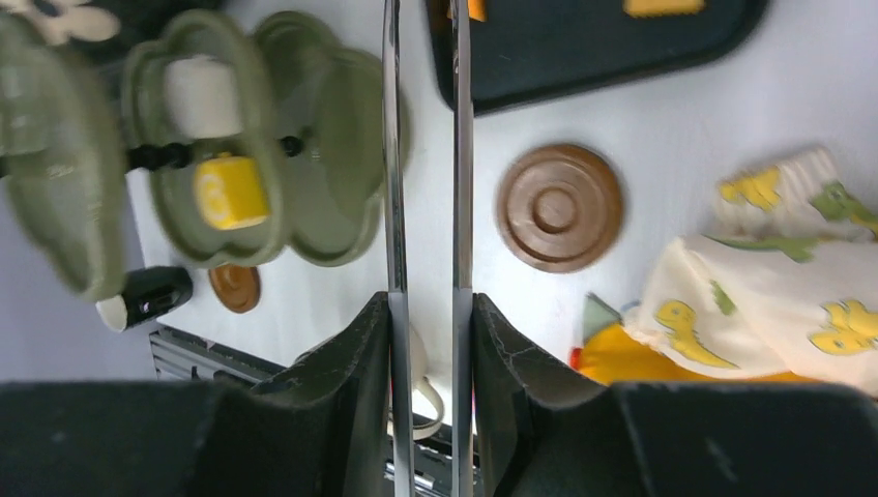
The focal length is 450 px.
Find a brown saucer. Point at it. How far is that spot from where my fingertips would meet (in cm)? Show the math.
Where the fingertips would meet: pixel (431, 300), depth ≈ 15.0 cm
Brown saucer: pixel (559, 199), depth ≈ 37.7 cm
Forward = object depth − fingertip depth = 37.7 − 15.0 = 22.7 cm
Right of the fingertips ≈ 10.5 cm
Down from the fingertips ≈ -6.0 cm
Straight-line distance = √(forward² + right² + down²) = √(22.7² + 10.5² + (-6.0)²) = 25.7 cm
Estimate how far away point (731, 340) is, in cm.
28.6
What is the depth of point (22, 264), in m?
0.68
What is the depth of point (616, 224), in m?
0.35
